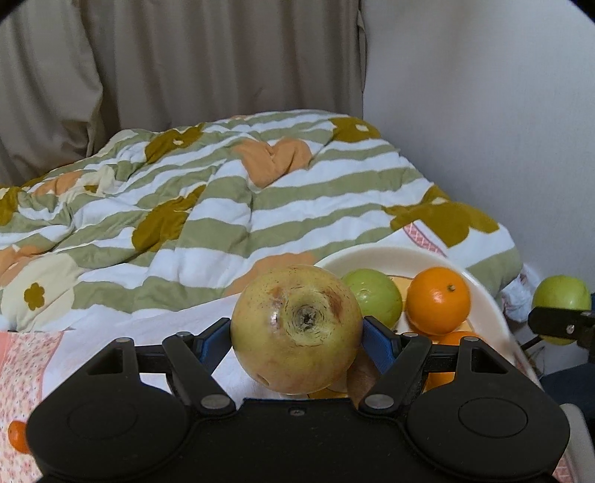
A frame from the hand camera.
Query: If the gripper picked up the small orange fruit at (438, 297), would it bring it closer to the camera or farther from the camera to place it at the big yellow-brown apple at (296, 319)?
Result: closer
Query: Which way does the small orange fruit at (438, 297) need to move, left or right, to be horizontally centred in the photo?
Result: left
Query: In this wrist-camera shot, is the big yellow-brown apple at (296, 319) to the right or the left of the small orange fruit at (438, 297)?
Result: left
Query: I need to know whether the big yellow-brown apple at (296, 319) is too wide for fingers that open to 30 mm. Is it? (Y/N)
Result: Y
